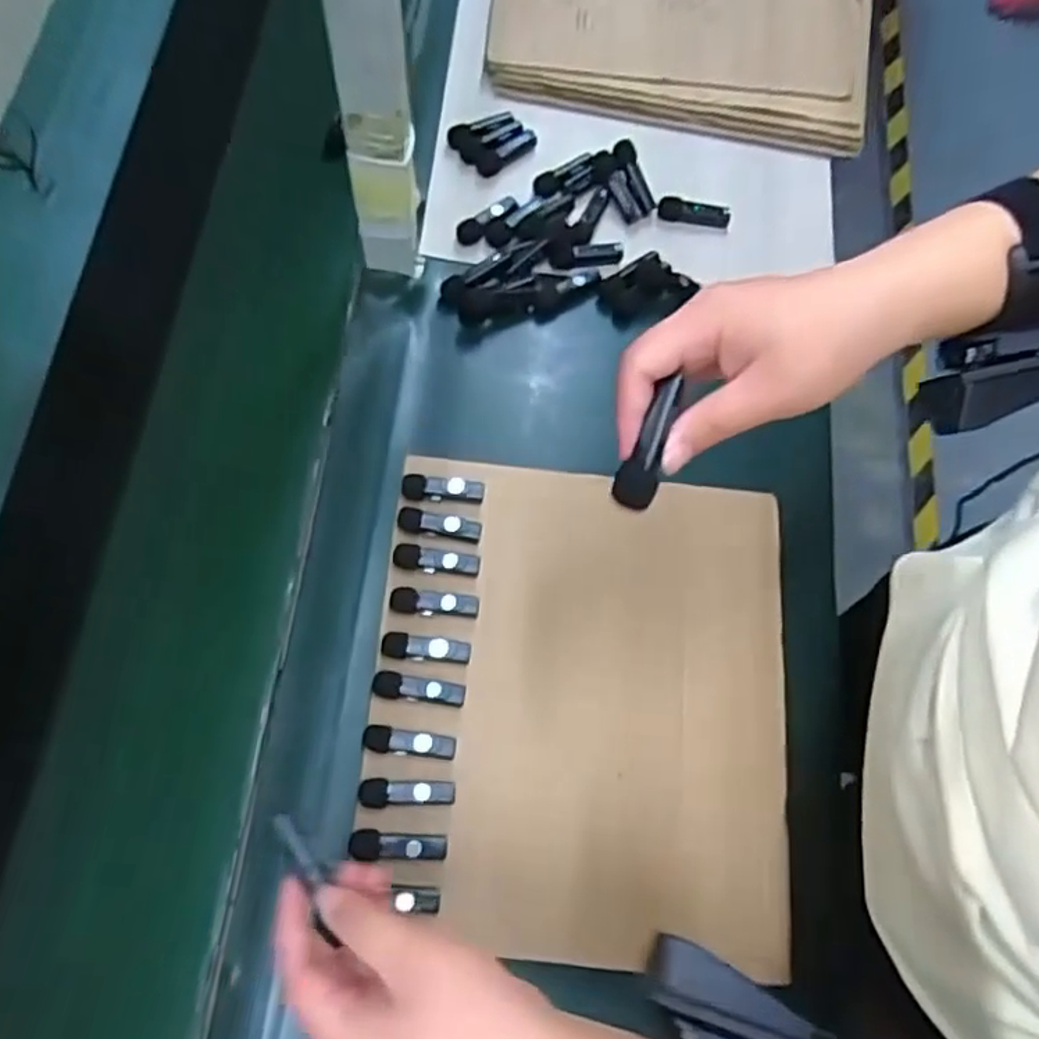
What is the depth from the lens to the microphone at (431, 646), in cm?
56.3
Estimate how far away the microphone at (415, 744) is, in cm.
54.2
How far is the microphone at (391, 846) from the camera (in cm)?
52.2
